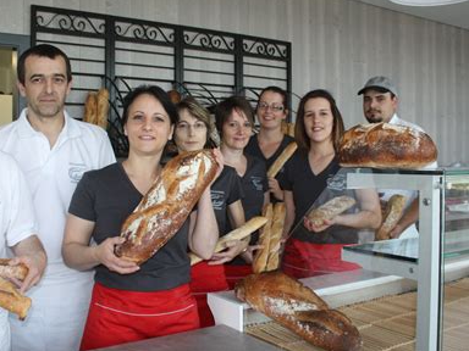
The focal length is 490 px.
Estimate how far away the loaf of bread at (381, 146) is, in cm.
112.1
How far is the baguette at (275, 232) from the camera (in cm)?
180.4
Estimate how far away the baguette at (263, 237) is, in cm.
173.9
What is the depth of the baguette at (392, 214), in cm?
112.9
